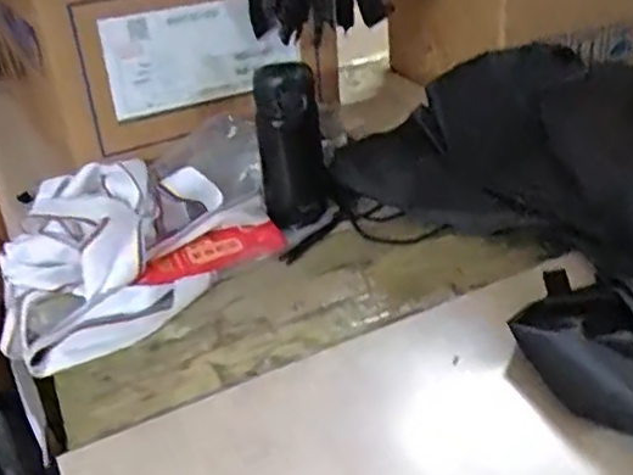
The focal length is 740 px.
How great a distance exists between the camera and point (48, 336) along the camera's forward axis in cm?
63.1

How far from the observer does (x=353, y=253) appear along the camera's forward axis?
708mm

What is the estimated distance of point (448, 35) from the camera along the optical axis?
0.985 meters

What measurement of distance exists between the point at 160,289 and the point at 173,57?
228 millimetres

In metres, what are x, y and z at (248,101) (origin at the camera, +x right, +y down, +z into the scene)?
(-0.071, -0.144, 0.788)

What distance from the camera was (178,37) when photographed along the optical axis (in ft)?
2.376

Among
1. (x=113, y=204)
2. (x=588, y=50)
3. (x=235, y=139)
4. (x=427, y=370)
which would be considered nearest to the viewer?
(x=427, y=370)

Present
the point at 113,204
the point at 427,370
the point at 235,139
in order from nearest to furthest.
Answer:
1. the point at 427,370
2. the point at 113,204
3. the point at 235,139

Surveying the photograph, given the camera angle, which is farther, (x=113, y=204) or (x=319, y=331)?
(x=113, y=204)

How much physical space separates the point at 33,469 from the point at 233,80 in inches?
18.24

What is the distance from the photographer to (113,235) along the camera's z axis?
67.4 cm

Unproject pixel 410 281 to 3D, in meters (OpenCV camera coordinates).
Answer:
(0.084, 0.039, 0.656)

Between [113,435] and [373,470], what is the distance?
7.41 inches

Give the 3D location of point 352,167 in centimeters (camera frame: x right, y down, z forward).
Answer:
(3.9, -7.6, 80.4)

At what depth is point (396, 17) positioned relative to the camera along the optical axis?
933mm

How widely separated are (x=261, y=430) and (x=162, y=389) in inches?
4.16

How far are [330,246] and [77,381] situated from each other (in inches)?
10.48

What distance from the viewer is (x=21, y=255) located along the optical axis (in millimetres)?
678

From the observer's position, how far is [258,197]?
2.475ft

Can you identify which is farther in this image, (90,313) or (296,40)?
(296,40)

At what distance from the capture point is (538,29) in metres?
0.930

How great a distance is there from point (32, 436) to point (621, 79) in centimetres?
78.4

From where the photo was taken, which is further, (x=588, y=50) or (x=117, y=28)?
(x=588, y=50)
